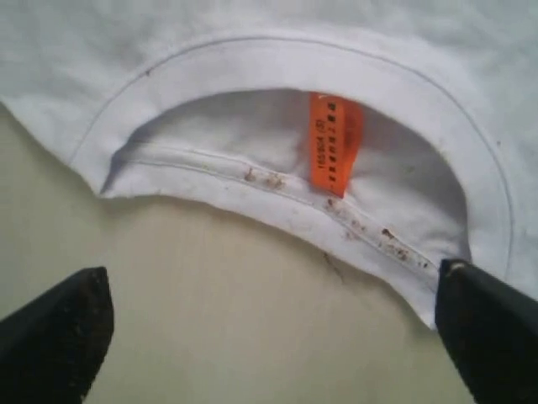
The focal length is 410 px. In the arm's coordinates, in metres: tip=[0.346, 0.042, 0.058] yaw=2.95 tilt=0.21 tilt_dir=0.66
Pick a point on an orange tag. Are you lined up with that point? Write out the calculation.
Orange tag: at (335, 143)
Spot straight below the gripper: (294, 169)
Offset right in the image ~ 0.017 m
Offset up in the image ~ 0.020 m
Image right, in the arm's axes = (cos(yaw), sin(yaw)) = (cos(2.95), sin(2.95)) = (-0.982, 0.190)
Image up, in the arm's axes = (-sin(yaw), cos(yaw)) = (-0.190, -0.982)
Move = offset right * image right + offset up * image up = 0.017 * (-0.982, 0.190) + 0.020 * (-0.190, -0.982) = (-0.020, -0.016) m
Target = tip + move = (0.346, 0.042) + (-0.020, -0.016) = (0.326, 0.026) m
Distance to move = sqrt((-0.020)**2 + (-0.016)**2) = 0.026 m
Lined up (within 0.02 m)? 0.026 >= 0.02, so no
